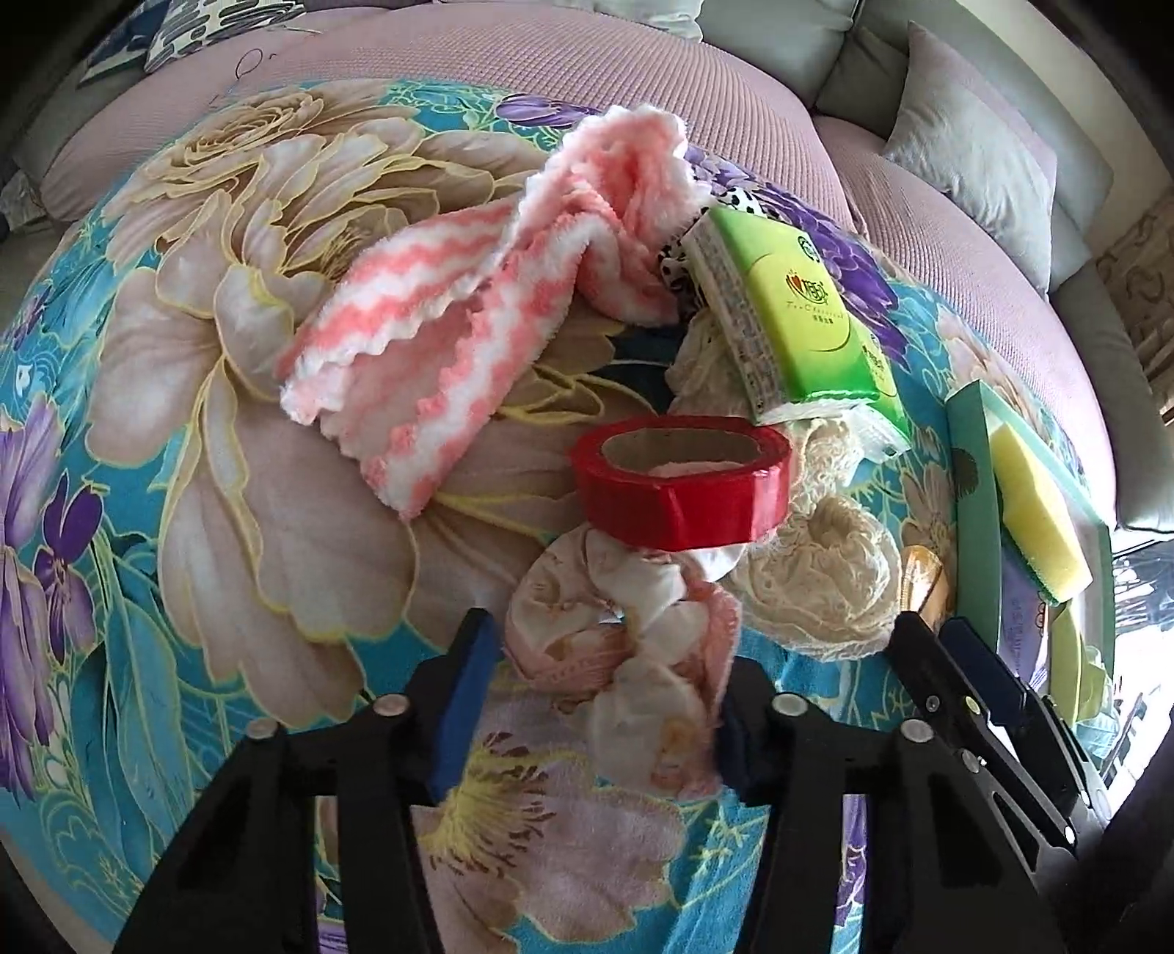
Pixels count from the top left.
Would the red tape roll at (739, 501) make it through a 3 centimeters-wide passage? True or false? false
Depth of the pink zigzag cloth at (434, 323) from the viewer, in cm? about 11.9 centimeters
